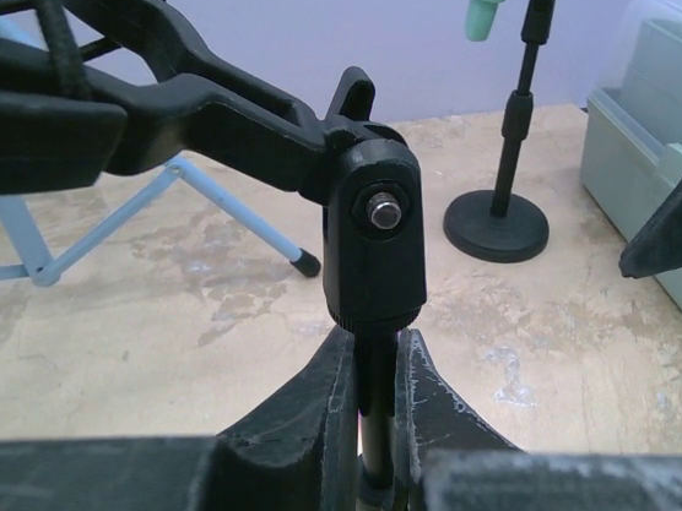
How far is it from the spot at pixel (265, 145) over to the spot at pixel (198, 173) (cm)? ~33.6cm.
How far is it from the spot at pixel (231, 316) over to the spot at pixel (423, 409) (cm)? ~39.2cm.
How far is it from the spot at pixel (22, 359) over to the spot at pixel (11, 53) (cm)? ~42.6cm.
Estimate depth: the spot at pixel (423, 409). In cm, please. ~8.5cm.
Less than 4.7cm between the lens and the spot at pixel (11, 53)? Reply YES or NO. NO.
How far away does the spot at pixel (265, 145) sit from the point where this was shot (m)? ~0.095m.
